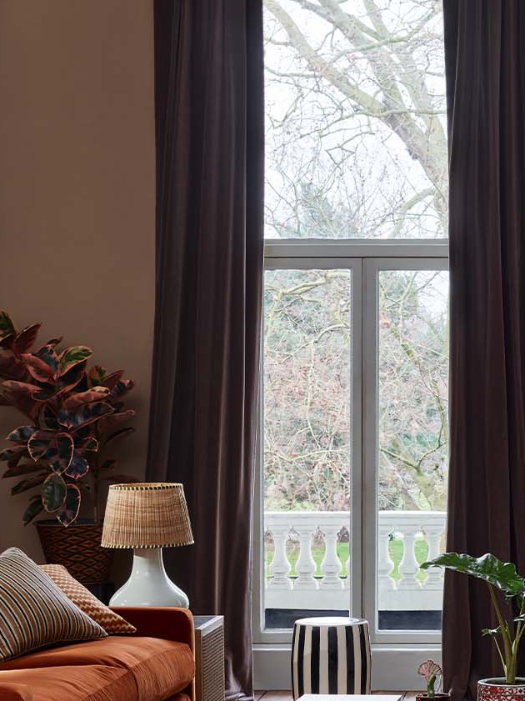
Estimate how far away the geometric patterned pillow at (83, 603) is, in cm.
436.7
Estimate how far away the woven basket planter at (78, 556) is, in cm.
560.5
